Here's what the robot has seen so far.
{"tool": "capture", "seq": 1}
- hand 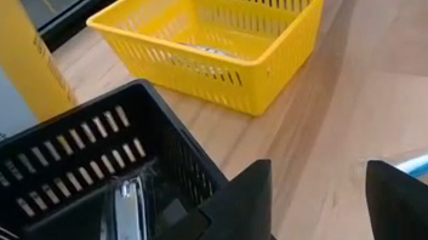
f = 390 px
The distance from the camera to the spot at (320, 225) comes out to 0.206 meters.
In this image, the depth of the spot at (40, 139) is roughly 0.233 meters.
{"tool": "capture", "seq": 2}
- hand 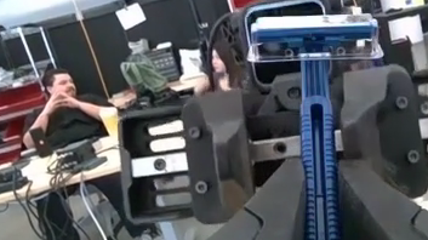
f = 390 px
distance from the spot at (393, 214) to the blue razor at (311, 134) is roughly 0.041 meters
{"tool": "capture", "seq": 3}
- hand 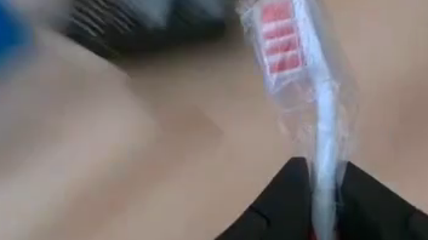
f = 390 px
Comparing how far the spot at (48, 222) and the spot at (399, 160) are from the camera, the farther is the spot at (48, 222).
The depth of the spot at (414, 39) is 0.220 meters.
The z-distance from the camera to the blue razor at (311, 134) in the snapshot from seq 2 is 0.107 meters.
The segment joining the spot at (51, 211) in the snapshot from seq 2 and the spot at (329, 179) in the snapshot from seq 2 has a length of 2.567 meters.
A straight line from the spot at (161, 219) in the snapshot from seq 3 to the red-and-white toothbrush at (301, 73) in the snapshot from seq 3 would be 0.124 meters long.
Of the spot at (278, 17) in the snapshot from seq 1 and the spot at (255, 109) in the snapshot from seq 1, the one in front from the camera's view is the spot at (255, 109) in the snapshot from seq 1.
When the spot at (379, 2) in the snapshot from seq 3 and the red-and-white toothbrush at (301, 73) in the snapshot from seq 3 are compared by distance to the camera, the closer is the red-and-white toothbrush at (301, 73) in the snapshot from seq 3.
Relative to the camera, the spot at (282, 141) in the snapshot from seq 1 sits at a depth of 0.256 meters.
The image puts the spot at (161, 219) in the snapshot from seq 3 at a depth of 0.211 meters.
